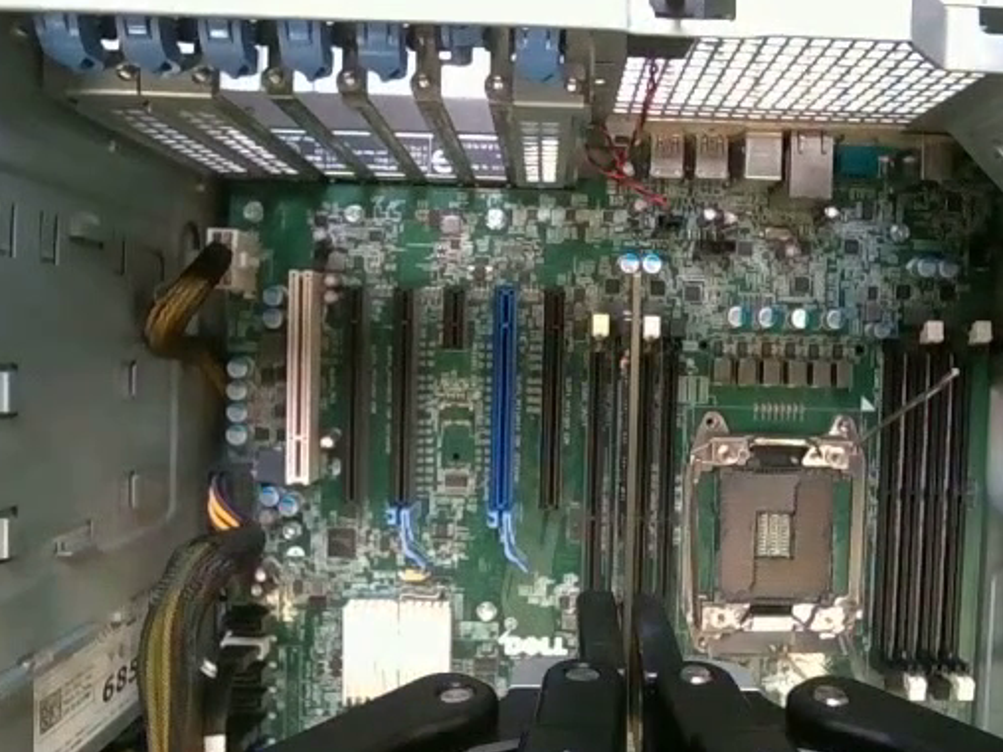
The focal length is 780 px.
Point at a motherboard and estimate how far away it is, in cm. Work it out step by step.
Pixel: (513, 398)
Edge pixels: (226, 453), (981, 426)
Apparent size = sqrt((981 - 226)**2 + (453 - 426)**2) = 755 px
Physical size ~ 32.0 cm
Distance = focal length * physical size / apparent size = 780 * 32.0 / 755 = 33.1 cm
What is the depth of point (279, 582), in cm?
32.7
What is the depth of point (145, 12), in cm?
17.3
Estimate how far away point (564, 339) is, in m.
0.326
